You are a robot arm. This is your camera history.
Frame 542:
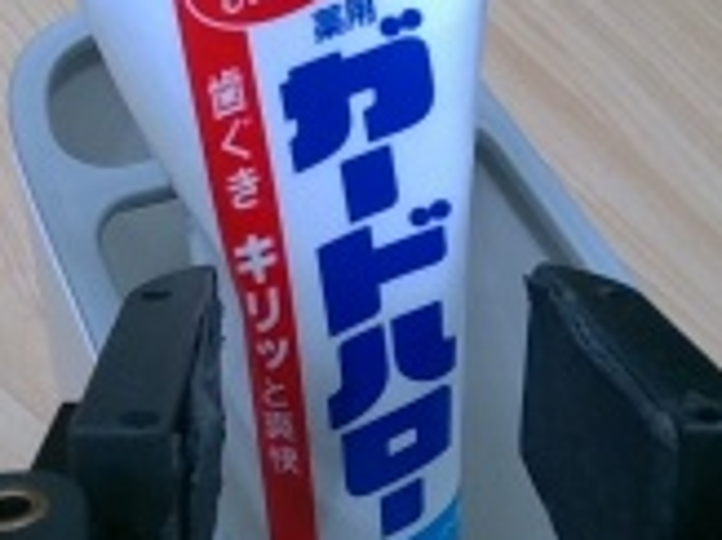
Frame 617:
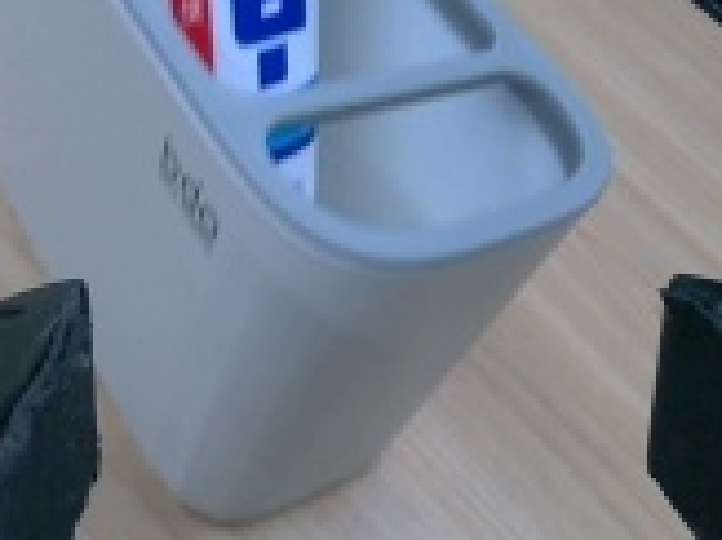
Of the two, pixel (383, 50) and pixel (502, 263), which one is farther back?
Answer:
Pixel (383, 50).
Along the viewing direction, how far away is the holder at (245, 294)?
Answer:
16.5 cm.
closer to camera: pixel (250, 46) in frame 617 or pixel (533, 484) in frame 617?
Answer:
Pixel (250, 46) in frame 617.
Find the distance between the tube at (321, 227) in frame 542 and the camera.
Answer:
9.4 cm.
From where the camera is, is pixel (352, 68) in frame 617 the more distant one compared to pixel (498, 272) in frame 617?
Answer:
Yes.
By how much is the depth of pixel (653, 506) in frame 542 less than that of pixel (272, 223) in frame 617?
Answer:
7.6 cm.
